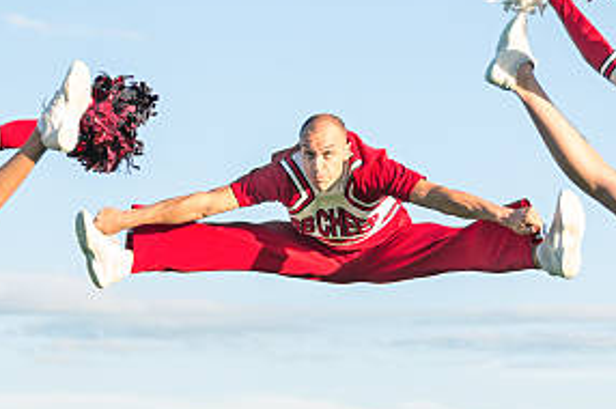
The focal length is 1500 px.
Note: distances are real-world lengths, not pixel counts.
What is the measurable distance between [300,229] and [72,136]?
118 cm

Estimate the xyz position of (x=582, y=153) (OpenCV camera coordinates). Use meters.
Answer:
(1.08, -0.20, 5.90)

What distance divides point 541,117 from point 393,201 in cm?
99

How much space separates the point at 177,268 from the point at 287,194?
58 centimetres

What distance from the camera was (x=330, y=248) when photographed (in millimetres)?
6713

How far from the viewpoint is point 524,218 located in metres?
6.29

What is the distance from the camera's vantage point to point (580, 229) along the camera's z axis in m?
6.03

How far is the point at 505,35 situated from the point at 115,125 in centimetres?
180

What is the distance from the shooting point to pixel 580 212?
19.8 feet

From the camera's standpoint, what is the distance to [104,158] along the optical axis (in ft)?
22.1

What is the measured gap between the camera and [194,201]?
6.37 meters

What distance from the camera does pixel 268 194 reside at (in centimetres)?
643

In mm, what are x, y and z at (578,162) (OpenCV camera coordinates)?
(1056, -165, 5878)

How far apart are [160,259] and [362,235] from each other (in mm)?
902

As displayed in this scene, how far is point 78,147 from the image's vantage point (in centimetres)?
672

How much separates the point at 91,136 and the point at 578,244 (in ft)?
7.22

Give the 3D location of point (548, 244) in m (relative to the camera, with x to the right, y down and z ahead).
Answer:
(0.98, 0.16, 6.16)

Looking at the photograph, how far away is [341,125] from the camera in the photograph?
6418 mm
